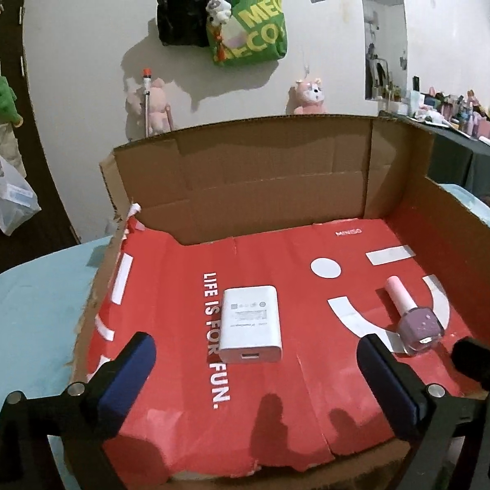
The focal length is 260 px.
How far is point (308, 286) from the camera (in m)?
0.238
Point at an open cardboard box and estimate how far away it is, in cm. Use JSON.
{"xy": [278, 186], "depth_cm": 27.2}
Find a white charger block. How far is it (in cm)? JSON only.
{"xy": [251, 325], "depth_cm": 18.1}
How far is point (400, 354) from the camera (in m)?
0.174
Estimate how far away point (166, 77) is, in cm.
87.1
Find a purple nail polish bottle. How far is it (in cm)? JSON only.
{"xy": [416, 321], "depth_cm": 17.3}
